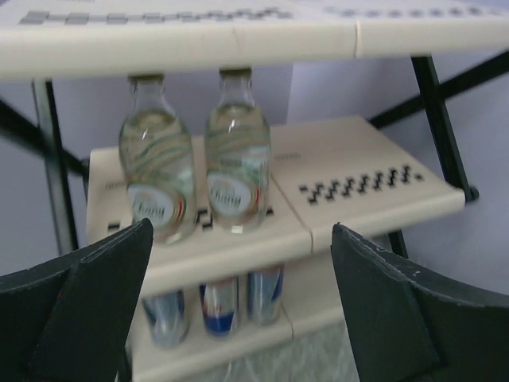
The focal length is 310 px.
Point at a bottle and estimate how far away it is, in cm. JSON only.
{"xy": [154, 141], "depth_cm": 26.1}
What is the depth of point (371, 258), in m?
0.100
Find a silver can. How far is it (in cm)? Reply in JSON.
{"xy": [165, 309], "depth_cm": 38.0}
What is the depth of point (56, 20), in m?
0.197
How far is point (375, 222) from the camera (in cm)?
36.6
